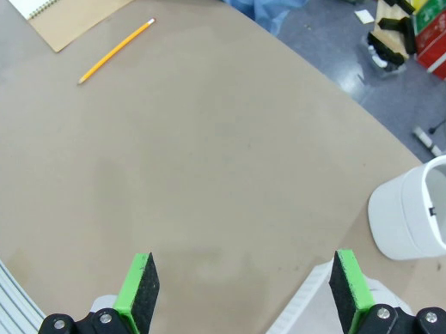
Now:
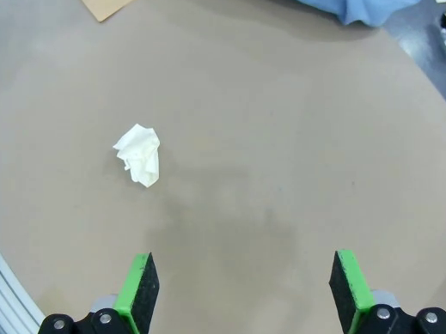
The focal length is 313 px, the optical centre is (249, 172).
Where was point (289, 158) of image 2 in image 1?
[195, 130]
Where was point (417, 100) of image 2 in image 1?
[302, 80]
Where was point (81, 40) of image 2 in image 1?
[43, 65]
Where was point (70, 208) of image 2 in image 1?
[34, 183]
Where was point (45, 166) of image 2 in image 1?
[17, 154]
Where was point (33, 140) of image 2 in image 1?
[8, 137]
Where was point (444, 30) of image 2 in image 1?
[371, 47]
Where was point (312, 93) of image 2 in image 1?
[211, 84]
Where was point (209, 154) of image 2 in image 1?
[135, 133]
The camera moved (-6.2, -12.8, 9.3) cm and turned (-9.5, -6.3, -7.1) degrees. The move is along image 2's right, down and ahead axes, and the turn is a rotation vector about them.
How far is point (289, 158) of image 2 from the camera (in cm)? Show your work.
Match in image 1: (195, 130)
Lens distortion: small
With the camera's turn undone = (195, 130) rotated by (9.5, 6.3, 7.1) degrees = (238, 72)
Shift in y = 72 - 158 = -86 px
Pixels from centre = 72 - 172 = -100 px
Depth = (focal length * move down - pixels from centre * move ahead) / shift = (313 * (-12.8) - (-100) * 9.3) / (-86) = (-4006.4 - (-930)) / (-86) = -3076.4 / (-86) = 35.8 cm
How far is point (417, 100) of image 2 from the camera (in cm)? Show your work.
Match in image 1: (302, 80)
Lens distortion: too large to triangulate
Depth by eye ≈ 38.5 cm
